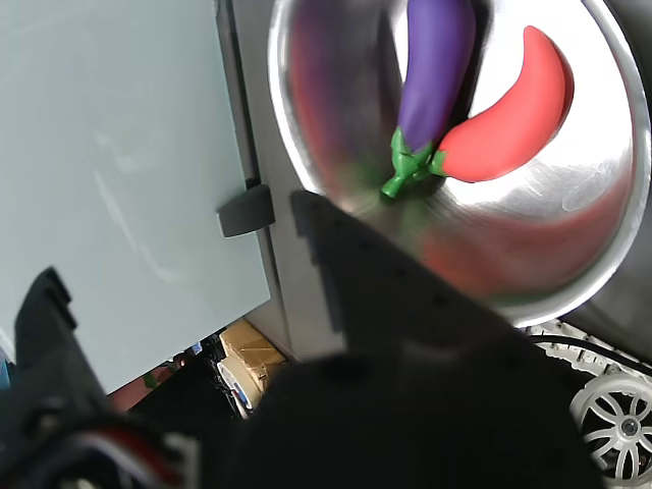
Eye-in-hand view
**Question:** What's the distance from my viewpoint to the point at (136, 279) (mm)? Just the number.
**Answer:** 482

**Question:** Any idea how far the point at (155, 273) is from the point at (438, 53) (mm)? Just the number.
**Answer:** 402

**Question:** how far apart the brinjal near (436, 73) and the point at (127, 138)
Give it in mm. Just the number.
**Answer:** 322

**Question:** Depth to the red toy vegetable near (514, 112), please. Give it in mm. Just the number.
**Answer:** 216

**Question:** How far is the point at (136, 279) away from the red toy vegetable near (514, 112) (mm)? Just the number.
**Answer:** 433

